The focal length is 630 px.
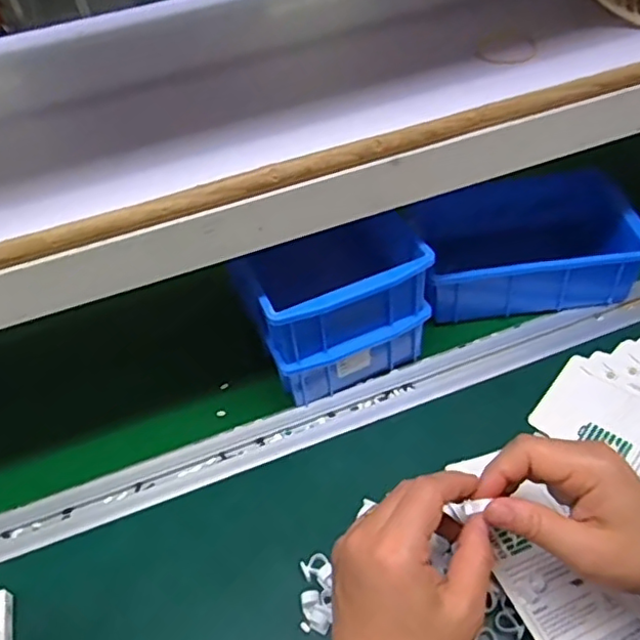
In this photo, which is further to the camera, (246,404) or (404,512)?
(246,404)

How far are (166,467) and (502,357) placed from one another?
29.6 centimetres

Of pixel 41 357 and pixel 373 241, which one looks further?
pixel 41 357

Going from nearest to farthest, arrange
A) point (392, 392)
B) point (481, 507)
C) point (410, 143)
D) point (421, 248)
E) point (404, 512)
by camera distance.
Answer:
point (404, 512) → point (481, 507) → point (410, 143) → point (421, 248) → point (392, 392)

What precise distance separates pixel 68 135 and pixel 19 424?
10.98 inches

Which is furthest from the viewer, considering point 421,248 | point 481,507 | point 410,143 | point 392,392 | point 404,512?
point 392,392

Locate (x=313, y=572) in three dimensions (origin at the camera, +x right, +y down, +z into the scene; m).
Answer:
(-0.004, 0.171, 0.421)

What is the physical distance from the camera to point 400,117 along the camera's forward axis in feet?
1.48

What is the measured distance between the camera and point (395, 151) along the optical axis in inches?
15.34

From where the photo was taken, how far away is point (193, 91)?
0.59 metres

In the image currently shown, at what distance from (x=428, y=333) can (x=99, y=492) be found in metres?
0.31

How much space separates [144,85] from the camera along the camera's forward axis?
58.9 centimetres

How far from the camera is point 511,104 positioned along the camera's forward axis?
0.40m

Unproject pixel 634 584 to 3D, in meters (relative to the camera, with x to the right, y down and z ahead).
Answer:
(0.164, 0.138, 0.321)

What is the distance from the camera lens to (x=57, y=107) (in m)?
0.58

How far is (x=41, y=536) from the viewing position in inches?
18.46

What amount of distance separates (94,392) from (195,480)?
21.0 centimetres

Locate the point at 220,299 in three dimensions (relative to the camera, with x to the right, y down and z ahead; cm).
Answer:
(-10.4, -2.1, 66.0)

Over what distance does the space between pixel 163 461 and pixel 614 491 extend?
0.34 meters

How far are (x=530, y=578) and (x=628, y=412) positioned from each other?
6.35 inches

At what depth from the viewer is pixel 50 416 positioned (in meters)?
0.62

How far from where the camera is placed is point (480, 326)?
572mm
